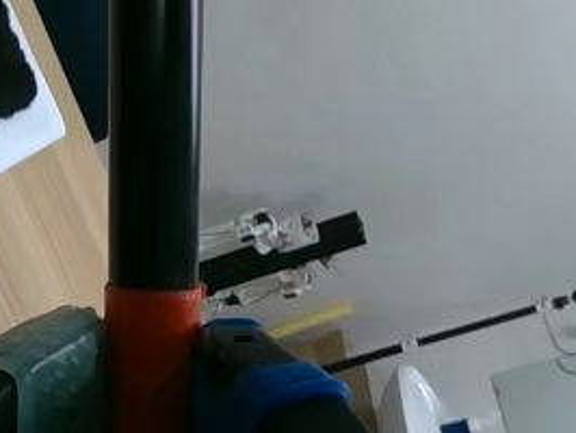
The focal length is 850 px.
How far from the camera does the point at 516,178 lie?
7.074 feet

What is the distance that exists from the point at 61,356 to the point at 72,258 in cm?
49.3

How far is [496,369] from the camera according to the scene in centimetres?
255.2

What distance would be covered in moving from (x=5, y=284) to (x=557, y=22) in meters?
1.558

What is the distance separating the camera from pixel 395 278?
241.5cm

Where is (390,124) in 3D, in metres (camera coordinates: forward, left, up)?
(1.966, -0.227, 0.200)

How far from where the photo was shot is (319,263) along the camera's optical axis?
2.137 metres

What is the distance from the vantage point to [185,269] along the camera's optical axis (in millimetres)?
114

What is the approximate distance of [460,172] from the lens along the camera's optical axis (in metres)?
2.117

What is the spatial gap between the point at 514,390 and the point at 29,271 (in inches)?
87.07

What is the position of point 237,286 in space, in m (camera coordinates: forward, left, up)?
(2.143, 0.131, -0.182)

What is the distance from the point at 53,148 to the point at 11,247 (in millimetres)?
121

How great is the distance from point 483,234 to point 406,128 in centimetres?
48.4

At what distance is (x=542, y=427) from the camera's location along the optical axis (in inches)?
96.28

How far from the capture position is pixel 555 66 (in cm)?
189.5

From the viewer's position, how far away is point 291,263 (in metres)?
2.050

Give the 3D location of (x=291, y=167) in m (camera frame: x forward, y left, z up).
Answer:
(2.030, -0.004, 0.109)
